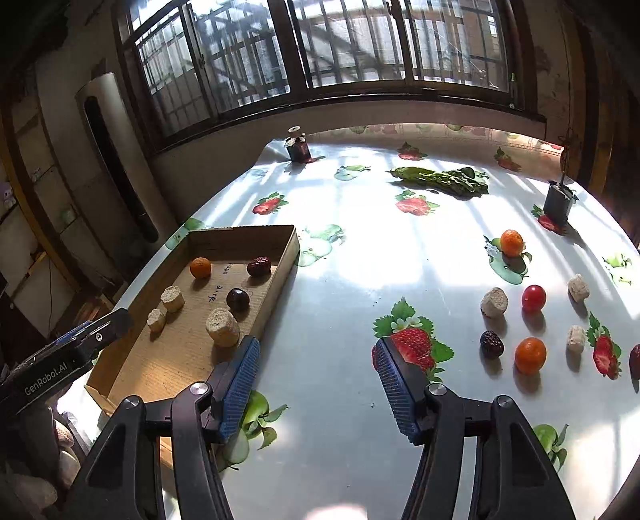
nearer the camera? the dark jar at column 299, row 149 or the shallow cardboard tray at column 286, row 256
The shallow cardboard tray.
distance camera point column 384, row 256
About 0.288 m.
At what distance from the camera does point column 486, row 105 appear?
About 0.754 m.
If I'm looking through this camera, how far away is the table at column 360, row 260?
About 0.292 m.
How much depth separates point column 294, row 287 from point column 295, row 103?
About 0.833 m.
